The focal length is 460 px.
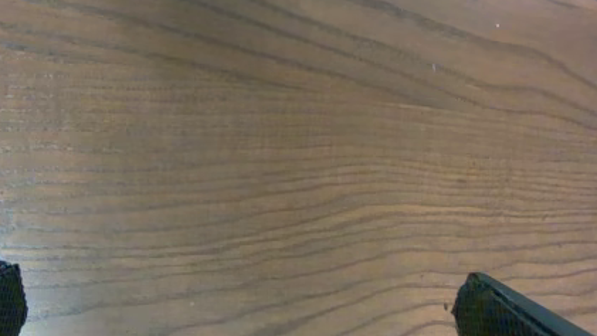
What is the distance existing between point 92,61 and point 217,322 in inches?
6.51

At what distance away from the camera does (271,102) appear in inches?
11.06

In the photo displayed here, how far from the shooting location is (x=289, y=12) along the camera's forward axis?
28.4 cm

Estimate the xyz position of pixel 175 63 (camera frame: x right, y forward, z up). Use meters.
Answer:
(-0.071, 0.253, 0.060)

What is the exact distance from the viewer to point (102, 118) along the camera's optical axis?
0.237m

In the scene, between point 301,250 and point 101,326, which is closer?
point 101,326

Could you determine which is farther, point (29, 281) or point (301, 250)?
point (301, 250)

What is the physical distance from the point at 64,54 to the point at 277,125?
0.422 feet

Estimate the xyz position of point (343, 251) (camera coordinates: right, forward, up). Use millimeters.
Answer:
(28, 308, -53)

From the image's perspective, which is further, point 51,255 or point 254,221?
point 254,221

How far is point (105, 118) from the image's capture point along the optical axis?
0.780 feet

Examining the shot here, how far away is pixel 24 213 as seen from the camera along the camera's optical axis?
0.222 m

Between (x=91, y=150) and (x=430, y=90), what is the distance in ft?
0.754

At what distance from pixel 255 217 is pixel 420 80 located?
15.1 centimetres

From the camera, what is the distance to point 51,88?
22.5 cm

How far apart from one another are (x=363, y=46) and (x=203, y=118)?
0.120 meters

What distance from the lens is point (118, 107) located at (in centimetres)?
24.0

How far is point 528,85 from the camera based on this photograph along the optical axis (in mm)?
376

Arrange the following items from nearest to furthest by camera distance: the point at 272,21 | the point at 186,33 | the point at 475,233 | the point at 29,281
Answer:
the point at 29,281 → the point at 186,33 → the point at 272,21 → the point at 475,233

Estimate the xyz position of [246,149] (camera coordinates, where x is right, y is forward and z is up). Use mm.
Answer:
(-32, 275, 11)

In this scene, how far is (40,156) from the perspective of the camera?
0.224 m

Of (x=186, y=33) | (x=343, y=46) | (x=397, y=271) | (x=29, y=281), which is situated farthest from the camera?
(x=397, y=271)

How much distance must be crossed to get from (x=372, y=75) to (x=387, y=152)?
52mm
